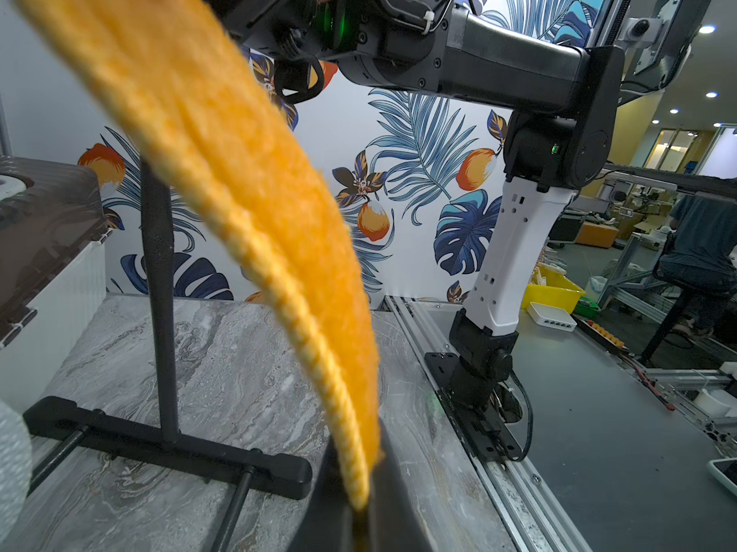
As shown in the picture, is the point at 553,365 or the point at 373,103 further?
the point at 553,365

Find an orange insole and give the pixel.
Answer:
(237, 192)

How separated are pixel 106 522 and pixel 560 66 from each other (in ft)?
1.887

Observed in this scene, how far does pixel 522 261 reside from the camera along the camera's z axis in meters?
0.392

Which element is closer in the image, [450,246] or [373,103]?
[373,103]

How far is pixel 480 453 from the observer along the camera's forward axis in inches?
17.38

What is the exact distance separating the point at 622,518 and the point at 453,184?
57.4 cm

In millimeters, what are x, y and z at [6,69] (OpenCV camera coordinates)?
(-554, -295, 443)

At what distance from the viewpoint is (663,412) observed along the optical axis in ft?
2.055

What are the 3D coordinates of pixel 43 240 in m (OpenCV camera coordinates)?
(-0.372, -0.038, 0.342)

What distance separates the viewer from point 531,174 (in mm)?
355

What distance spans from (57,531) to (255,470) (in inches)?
6.46

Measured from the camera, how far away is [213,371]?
0.461m

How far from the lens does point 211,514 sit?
1.025 ft

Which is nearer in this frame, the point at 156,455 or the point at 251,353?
the point at 156,455

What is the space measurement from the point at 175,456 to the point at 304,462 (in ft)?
0.451

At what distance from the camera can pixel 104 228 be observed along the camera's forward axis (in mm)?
472

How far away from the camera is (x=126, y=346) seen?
0.466m
